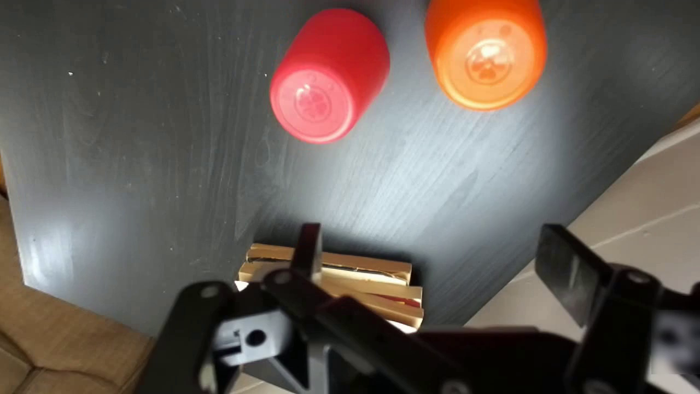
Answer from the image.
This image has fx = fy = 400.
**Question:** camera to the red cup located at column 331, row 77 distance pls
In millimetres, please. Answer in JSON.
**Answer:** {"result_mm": 217}

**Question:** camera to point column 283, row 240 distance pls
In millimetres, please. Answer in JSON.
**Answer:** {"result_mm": 440}

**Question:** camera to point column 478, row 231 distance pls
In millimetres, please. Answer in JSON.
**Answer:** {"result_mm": 384}

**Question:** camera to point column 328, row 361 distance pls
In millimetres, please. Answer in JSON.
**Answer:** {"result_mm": 98}

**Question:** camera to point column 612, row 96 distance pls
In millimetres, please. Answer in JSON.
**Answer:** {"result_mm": 293}

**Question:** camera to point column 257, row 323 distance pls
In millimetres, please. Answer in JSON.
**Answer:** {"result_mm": 113}

